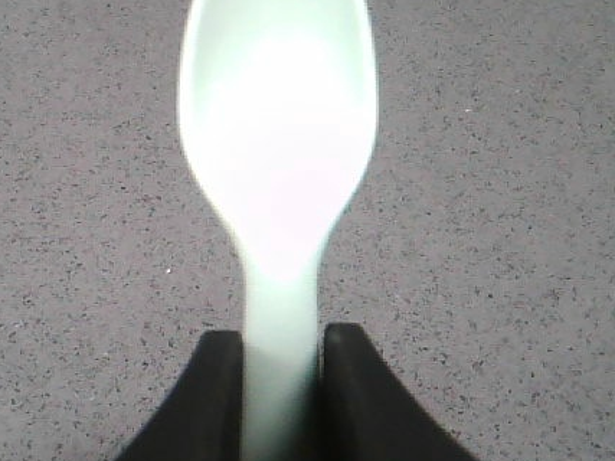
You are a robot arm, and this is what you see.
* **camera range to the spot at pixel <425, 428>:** 0.087 m
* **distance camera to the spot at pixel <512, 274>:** 0.465 m
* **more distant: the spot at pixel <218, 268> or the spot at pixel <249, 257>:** the spot at pixel <218, 268>
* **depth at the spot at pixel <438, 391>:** 0.415 m
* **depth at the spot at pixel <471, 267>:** 0.463 m
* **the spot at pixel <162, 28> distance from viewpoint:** 0.539 m
